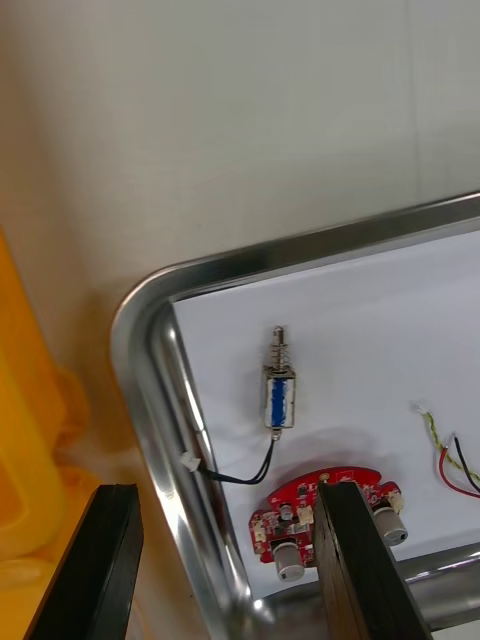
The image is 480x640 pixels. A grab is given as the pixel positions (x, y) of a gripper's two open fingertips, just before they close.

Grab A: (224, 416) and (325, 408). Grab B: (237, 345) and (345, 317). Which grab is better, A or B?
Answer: A

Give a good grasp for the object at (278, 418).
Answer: [[241, 375], [311, 373]]

